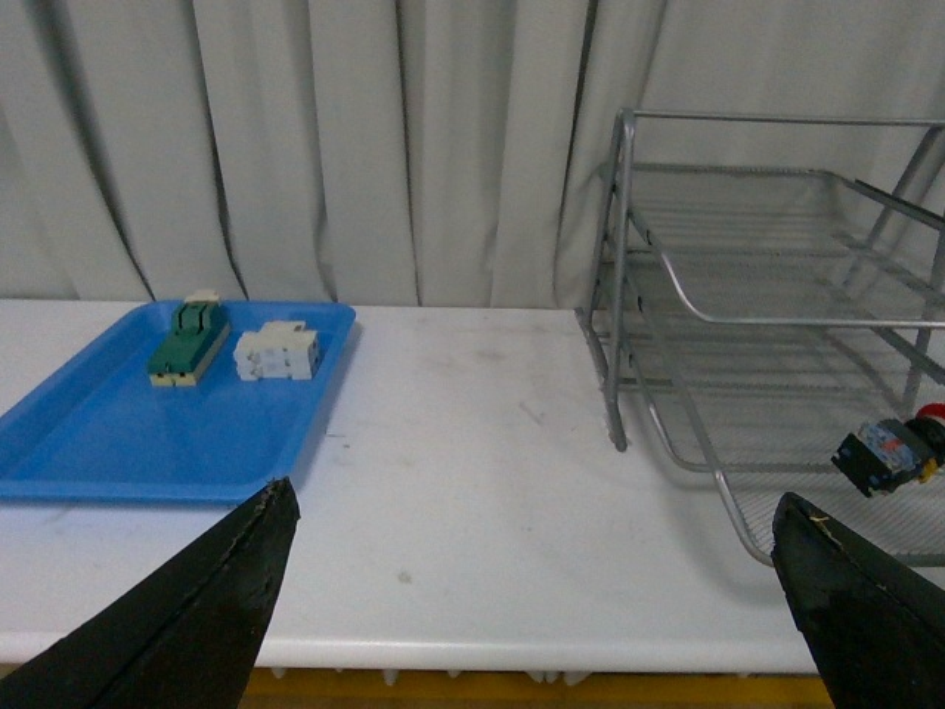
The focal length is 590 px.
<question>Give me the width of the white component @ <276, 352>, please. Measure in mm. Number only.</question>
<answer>80</answer>
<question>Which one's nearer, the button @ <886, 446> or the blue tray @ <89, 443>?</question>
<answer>button</answer>
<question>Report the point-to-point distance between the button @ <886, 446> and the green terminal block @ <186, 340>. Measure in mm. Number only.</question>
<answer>598</answer>
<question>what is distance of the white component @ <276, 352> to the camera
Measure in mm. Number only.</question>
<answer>578</answer>
